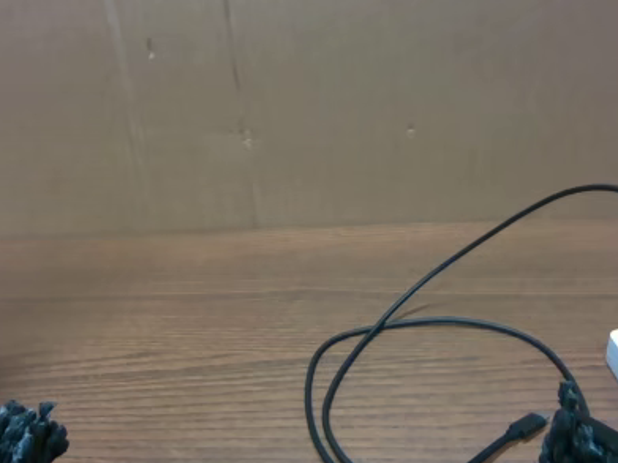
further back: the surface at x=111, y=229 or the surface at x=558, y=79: surface at x=111, y=229
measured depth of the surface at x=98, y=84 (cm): 61.9
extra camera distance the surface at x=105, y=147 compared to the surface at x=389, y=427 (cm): 31.6
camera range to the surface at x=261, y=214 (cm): 65.5
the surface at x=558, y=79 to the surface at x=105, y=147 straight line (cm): 53.6
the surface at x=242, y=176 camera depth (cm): 63.8
